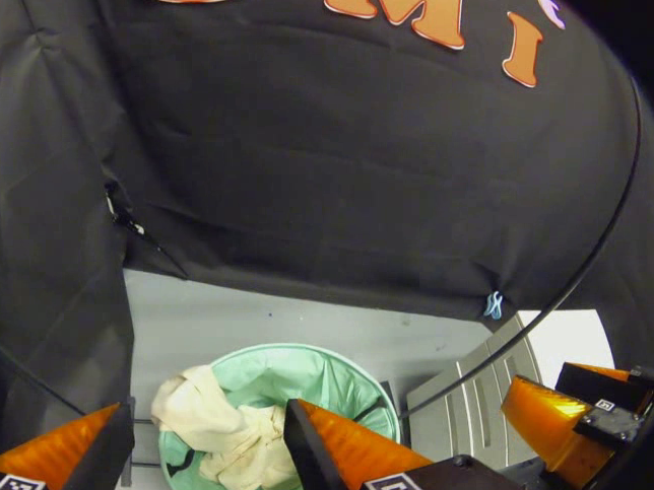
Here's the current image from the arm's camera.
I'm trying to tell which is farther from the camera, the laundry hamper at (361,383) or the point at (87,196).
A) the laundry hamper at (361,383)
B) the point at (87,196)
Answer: B
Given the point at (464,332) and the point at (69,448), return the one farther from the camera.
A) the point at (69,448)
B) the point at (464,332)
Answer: B
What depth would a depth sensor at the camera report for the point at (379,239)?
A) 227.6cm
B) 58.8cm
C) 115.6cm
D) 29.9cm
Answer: C
